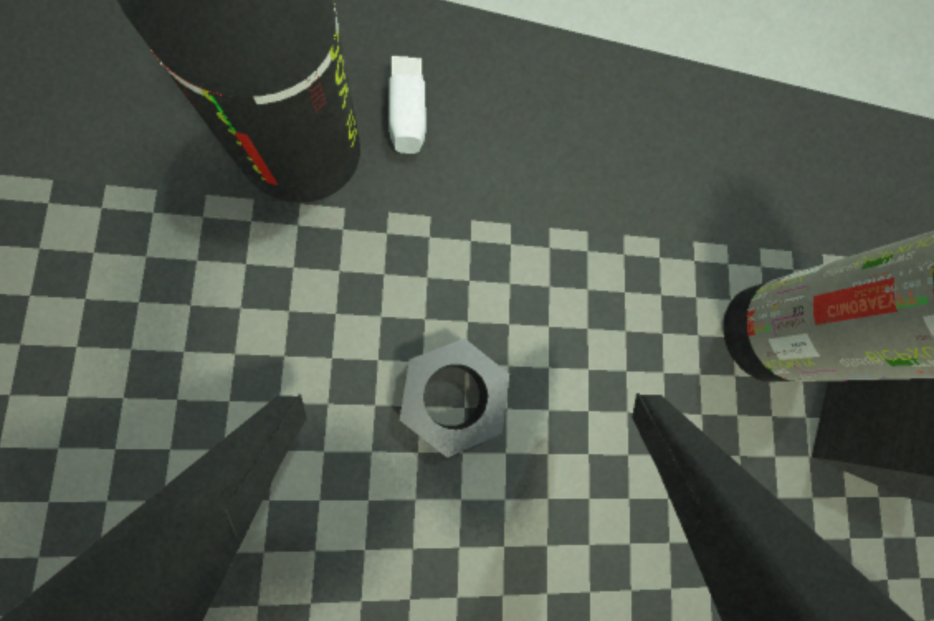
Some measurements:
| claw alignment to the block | right: 0.172 m and down: 0.031 m |
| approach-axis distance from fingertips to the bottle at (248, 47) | 0.015 m |
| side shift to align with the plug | left: 0.027 m |
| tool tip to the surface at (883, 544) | 0.221 m |
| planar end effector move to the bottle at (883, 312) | right: 0.132 m and up: 0.024 m |
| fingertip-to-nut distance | 0.032 m |
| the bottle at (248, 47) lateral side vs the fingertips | left |
